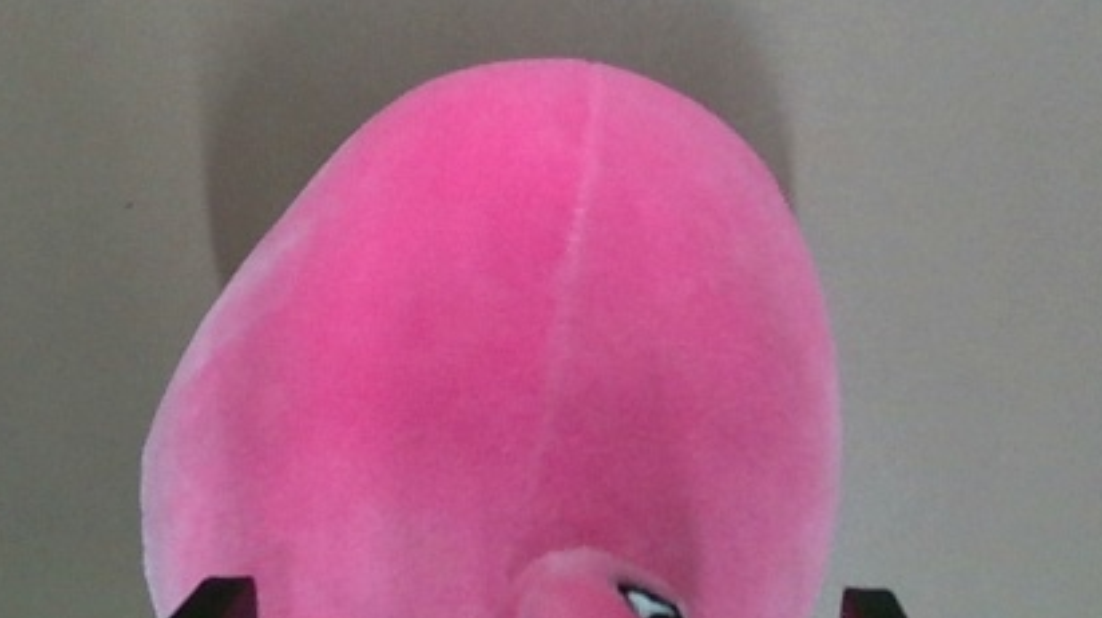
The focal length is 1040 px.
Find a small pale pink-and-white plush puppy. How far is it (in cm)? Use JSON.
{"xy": [504, 413], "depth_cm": 15.5}
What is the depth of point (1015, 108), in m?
0.259
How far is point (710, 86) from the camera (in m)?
0.260
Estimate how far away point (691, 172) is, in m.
0.181
